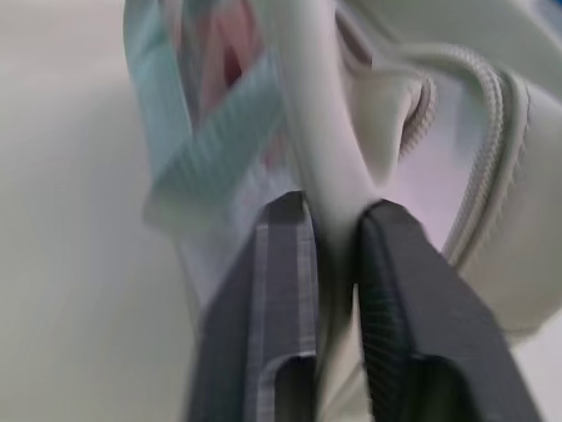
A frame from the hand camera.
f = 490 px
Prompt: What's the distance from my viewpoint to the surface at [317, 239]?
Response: 3.2 in

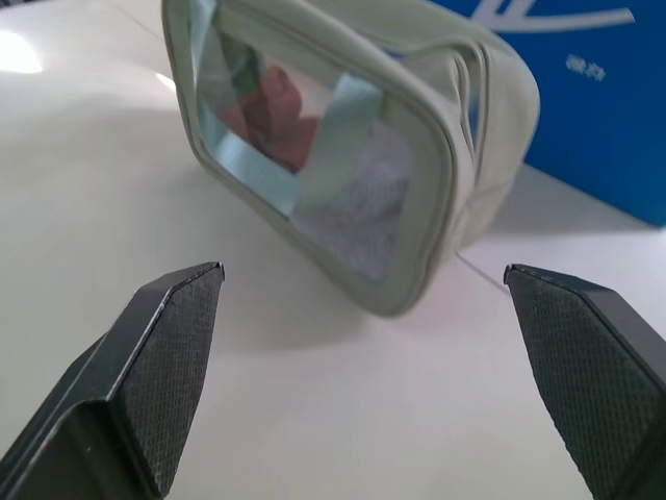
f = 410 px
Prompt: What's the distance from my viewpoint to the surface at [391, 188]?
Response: 8.6 in

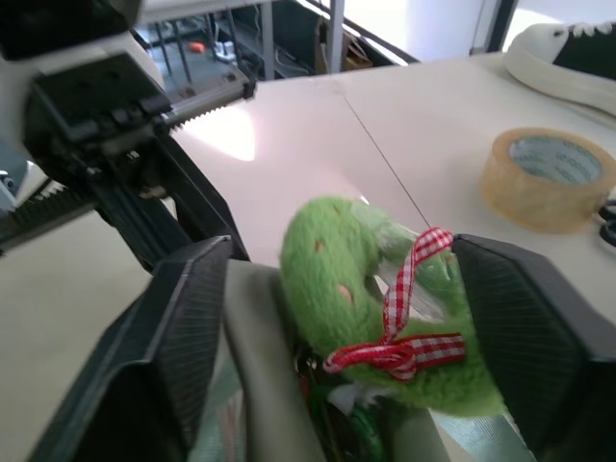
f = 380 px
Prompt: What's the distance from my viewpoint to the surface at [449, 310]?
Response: 3.9 in

